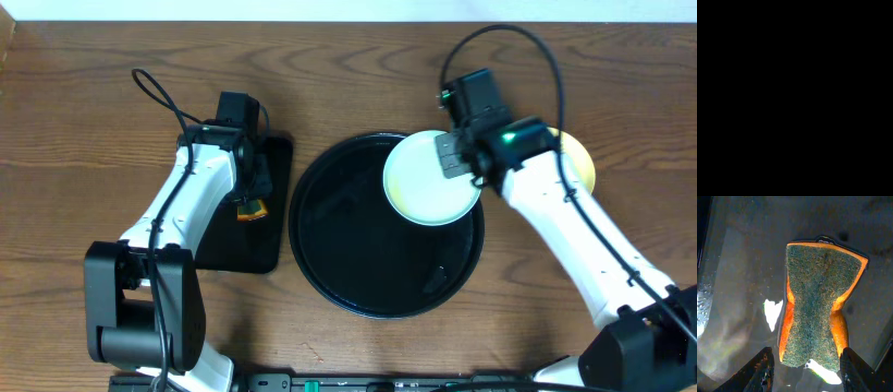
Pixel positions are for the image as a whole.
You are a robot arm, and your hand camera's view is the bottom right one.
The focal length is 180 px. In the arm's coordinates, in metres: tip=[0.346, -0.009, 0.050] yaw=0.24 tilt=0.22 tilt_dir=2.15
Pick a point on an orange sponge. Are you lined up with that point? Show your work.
Orange sponge: at (816, 302)
Where the gripper would land: (808, 333)
Gap right in the picture: about 0.004 m
Gap up in the picture: about 0.023 m
Picture right, in the arm's axes = (cos(yaw), sin(yaw)) = (cos(0.24), sin(0.24)) = (0.971, 0.238)
Picture up, in the arm's axes = (-sin(yaw), cos(yaw)) = (-0.238, 0.971)
Move = gap right * picture right + gap up * picture up = 0.004 * (0.971, 0.238) + 0.023 * (-0.238, 0.971) = (-0.002, 0.023) m
Goal = tip + move = (0.346, -0.009) + (-0.002, 0.023) = (0.344, 0.014) m
Length of the move = sqrt((-0.002)^2 + 0.023^2) = 0.023 m
Lined up (within 0.02 m)? 0.023 >= 0.02, so no
